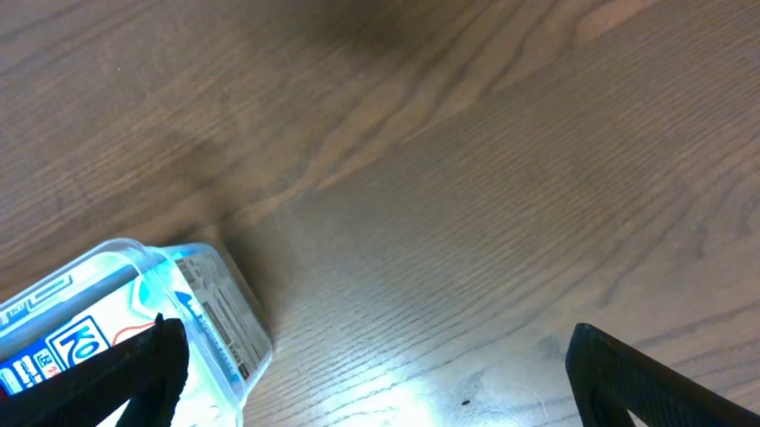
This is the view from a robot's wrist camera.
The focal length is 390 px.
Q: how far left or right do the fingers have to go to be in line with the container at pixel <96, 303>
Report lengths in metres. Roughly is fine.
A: 0.21 m to the left
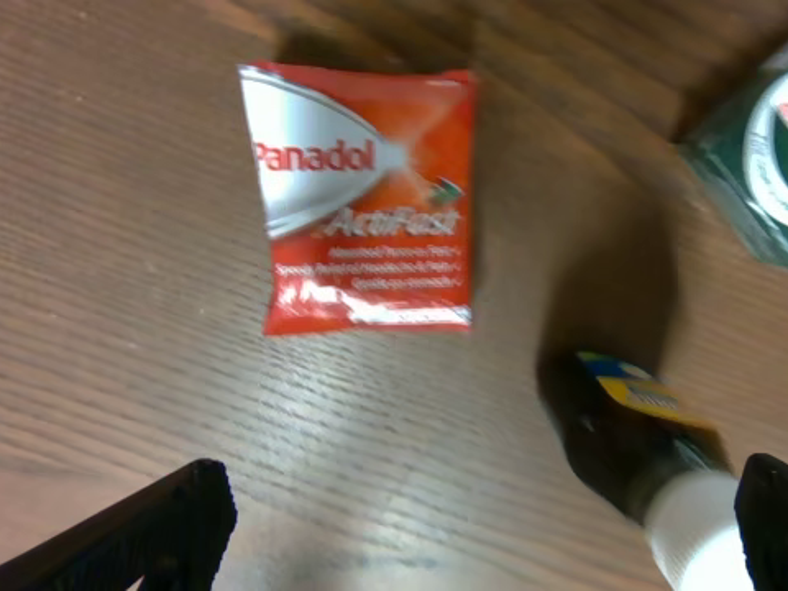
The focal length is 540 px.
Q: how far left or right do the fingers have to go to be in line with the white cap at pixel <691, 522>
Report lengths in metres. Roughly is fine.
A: 0.05 m to the right
